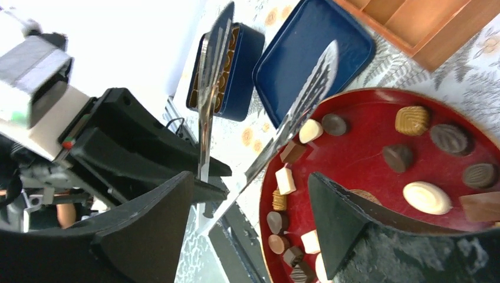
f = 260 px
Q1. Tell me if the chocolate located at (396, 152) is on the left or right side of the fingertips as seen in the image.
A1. right

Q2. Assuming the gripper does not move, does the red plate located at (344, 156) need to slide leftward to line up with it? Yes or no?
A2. yes

